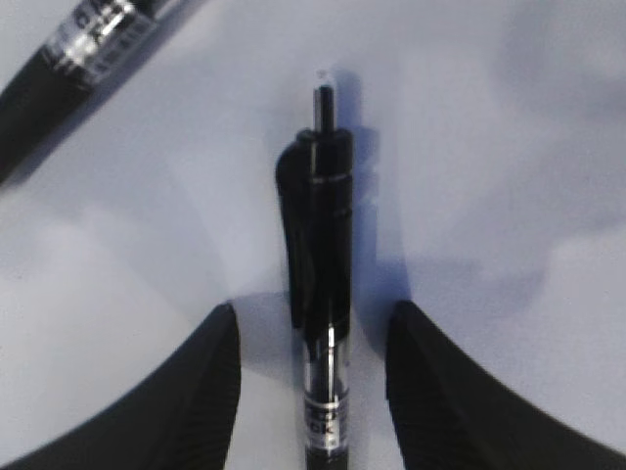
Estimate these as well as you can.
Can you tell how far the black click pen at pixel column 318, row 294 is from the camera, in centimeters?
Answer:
10.5 centimeters
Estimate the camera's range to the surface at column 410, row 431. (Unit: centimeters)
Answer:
10.0 centimeters
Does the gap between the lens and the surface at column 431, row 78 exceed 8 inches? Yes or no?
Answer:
no
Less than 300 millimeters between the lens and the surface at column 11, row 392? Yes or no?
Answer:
yes
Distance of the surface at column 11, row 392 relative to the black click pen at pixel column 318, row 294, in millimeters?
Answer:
96 millimeters
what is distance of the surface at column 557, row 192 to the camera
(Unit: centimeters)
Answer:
10.3 centimeters
